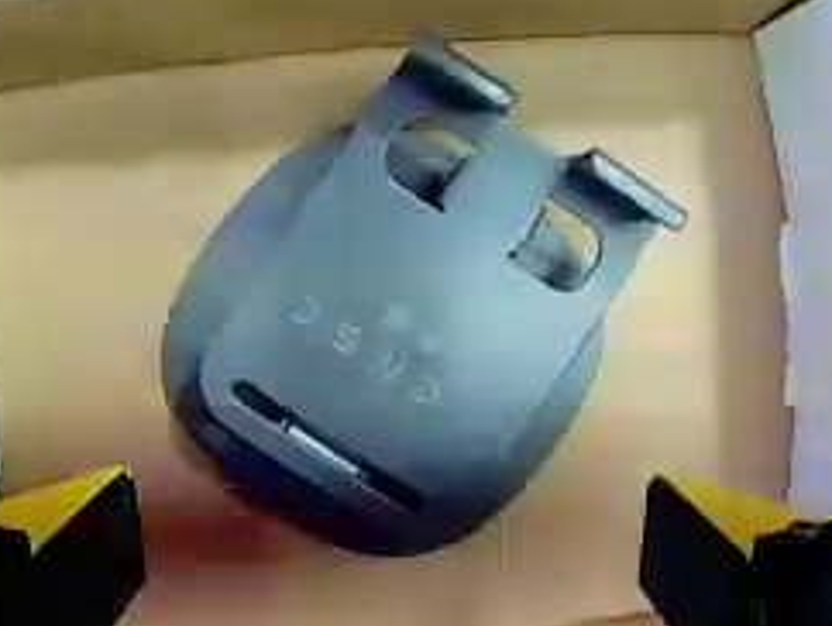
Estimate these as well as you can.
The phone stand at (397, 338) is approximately 8.1 cm in width.
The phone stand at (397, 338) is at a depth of 12.9 cm.
